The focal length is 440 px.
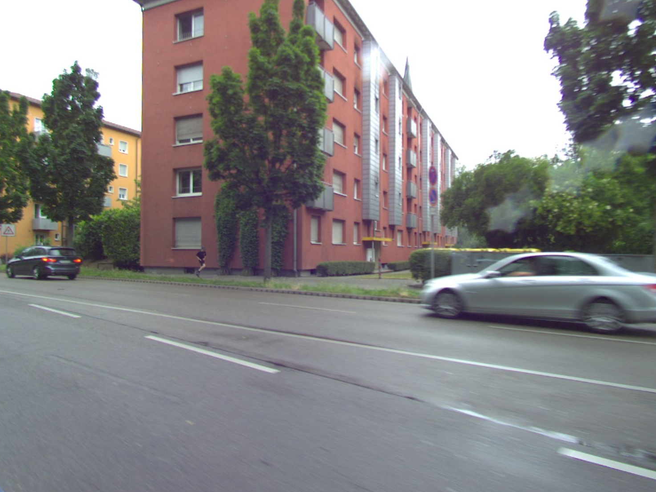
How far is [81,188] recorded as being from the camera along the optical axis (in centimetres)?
2387

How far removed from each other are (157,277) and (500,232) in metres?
17.5

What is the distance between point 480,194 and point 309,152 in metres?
11.8

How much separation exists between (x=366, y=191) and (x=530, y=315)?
20.4 meters

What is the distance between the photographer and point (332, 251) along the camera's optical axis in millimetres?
24087

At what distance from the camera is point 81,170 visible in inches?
934

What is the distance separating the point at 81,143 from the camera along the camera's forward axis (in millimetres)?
23419

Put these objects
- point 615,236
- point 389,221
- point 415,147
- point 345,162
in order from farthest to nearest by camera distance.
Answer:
point 415,147 → point 389,221 → point 345,162 → point 615,236

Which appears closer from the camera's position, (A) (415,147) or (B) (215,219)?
(B) (215,219)

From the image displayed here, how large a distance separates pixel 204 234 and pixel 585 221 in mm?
17707

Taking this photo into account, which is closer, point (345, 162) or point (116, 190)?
point (345, 162)

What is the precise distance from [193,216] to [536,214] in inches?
662

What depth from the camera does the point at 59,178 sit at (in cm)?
2325

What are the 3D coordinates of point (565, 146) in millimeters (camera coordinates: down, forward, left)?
(-7302, 33853, -17824)

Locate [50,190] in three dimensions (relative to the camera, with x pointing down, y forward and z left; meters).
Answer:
(-3.01, 24.10, 15.44)

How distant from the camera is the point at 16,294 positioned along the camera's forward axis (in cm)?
1361

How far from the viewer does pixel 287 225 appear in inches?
826

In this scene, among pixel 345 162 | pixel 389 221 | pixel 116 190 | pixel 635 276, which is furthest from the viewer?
pixel 116 190

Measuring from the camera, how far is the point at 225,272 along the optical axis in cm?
2228

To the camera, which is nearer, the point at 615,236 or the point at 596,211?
the point at 596,211

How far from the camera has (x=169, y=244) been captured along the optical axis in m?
23.9

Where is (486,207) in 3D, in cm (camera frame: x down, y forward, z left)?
(-196, 2320, -819)

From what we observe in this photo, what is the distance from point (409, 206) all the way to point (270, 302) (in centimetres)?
3100
